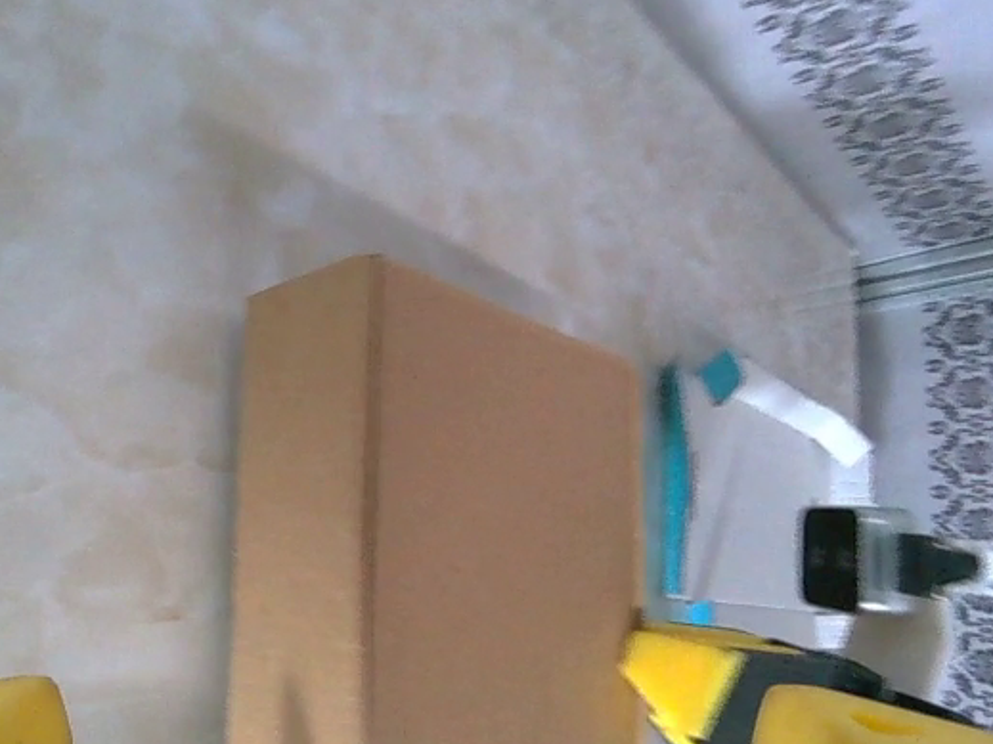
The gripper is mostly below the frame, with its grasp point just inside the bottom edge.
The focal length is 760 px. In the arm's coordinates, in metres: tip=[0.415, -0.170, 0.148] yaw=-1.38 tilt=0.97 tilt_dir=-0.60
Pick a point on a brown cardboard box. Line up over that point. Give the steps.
Brown cardboard box: at (441, 582)
Going straight down, the gripper lands at: (32, 646)
Error right in the image ≈ 0.080 m
Error up in the image ≈ 0.016 m
Image right, in the arm's axes = (cos(yaw), sin(yaw)) = (cos(-1.38), sin(-1.38)) = (0.190, -0.982)
Image up, in the arm's axes = (-sin(yaw), cos(yaw)) = (0.982, 0.190)
Move = error right × image right + error up × image up = 0.080 × (0.190, -0.982) + 0.016 × (0.982, 0.190) = (0.031, -0.076) m
Target = tip + move = (0.415, -0.170) + (0.031, -0.076) = (0.446, -0.246) m
Length of the move = √(0.031² + (-0.076)²) = 0.082 m
Lined up before the move (within 0.02 m)? 0.082 ≥ 0.02, so no
